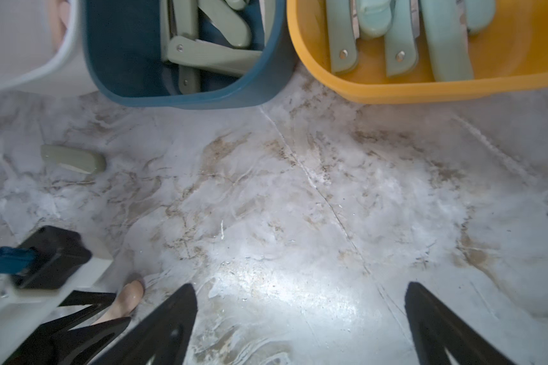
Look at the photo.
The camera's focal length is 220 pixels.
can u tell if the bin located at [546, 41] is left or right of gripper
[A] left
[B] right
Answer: B
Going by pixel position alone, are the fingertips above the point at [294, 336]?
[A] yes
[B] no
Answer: A
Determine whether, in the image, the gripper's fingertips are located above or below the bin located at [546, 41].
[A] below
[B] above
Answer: A
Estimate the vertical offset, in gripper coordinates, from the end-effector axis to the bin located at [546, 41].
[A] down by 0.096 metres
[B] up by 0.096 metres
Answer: B
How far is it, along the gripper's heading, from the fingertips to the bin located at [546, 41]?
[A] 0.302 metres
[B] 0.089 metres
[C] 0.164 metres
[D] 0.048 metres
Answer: B
